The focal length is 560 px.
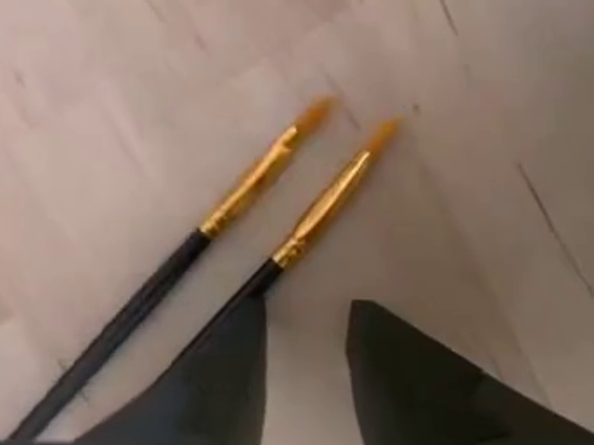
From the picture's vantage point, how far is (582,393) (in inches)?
4.10

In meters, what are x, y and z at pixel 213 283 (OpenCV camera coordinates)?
(-0.017, 0.012, 0.111)

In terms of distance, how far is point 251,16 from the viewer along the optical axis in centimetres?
10.5

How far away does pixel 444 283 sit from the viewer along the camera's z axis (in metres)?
0.105

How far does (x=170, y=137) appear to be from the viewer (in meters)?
0.109

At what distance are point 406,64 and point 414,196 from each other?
2.3cm

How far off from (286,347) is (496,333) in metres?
0.040

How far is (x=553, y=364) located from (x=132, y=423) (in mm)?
79

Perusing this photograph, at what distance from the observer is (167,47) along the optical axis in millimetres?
107

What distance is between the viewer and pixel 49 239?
0.377ft

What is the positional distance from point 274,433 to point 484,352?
44 mm

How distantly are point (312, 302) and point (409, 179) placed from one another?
0.029m

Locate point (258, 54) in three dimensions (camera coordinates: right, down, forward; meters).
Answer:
(-0.007, -0.031, 0.105)

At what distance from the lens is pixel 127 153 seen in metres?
0.111

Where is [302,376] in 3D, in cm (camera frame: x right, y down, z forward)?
(0.1, 3.1, 11.1)

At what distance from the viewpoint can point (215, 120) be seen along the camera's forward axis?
108 mm

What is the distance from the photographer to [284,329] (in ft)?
0.362

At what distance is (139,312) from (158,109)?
0.041 meters
